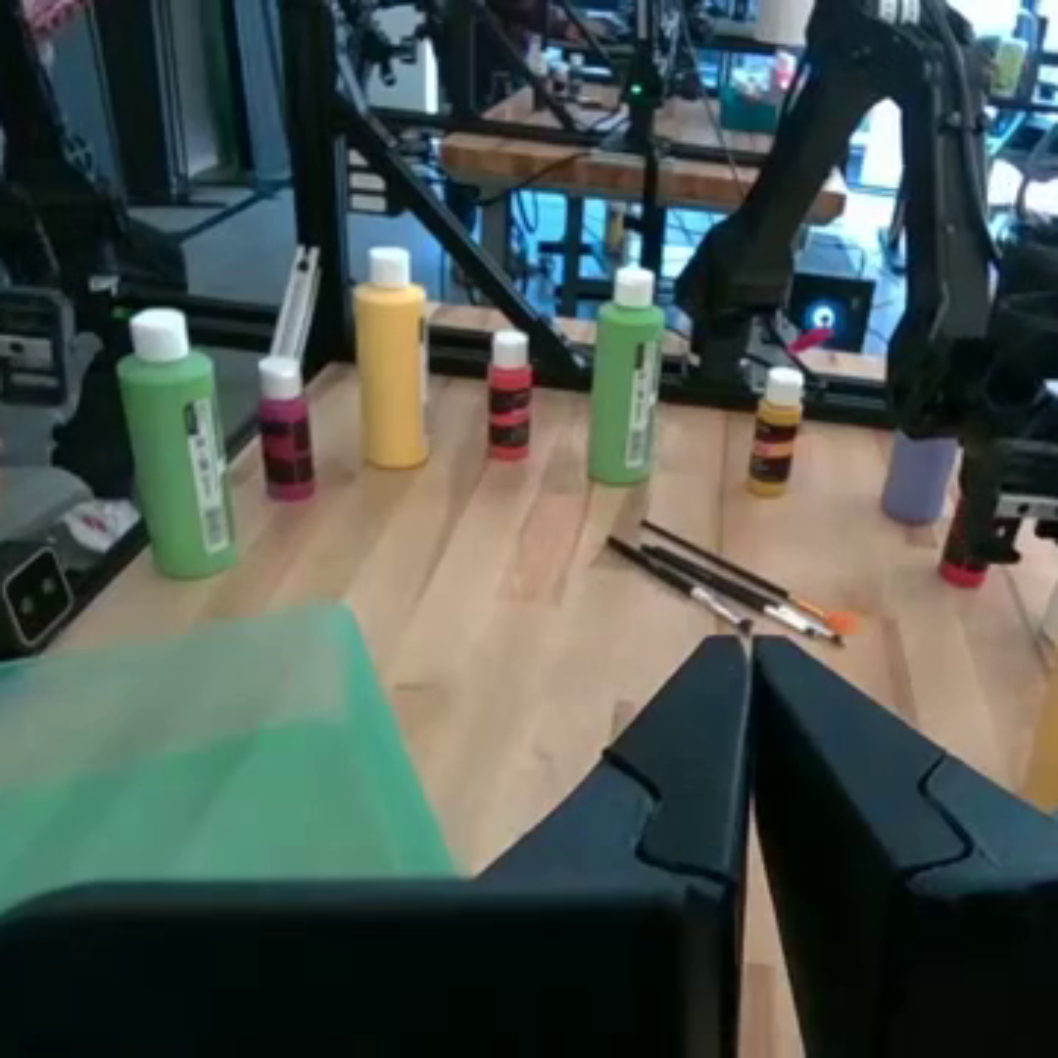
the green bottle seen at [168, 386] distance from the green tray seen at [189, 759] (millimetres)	209
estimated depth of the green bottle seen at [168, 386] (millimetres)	534
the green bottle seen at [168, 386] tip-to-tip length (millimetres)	164
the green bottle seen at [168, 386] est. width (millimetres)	50
